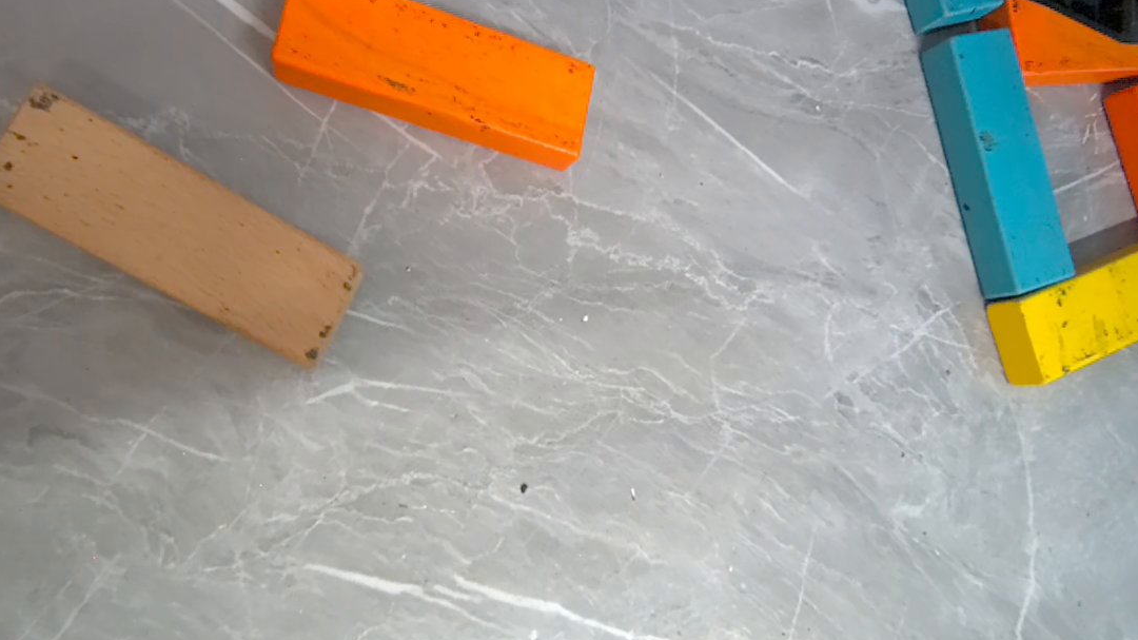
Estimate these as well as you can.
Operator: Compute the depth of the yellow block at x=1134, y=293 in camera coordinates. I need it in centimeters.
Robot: Approx. 26 cm.
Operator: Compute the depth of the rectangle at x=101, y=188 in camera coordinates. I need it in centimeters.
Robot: Approx. 17 cm.
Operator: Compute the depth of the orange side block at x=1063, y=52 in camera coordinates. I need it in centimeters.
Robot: Approx. 27 cm.
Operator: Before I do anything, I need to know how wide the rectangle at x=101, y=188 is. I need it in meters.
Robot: Approx. 0.03 m.
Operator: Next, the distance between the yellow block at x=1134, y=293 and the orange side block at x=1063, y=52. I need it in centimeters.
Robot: Approx. 9 cm.
